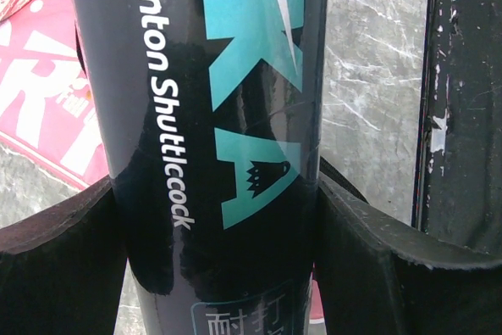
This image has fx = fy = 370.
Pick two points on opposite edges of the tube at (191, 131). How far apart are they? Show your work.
Real size ~ 5.7 cm
Endpoints: (101, 131), (318, 131)
Size in pixels = 318 - 101 = 217 px
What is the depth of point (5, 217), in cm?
34.6
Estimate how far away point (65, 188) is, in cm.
34.2
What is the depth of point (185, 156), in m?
0.086
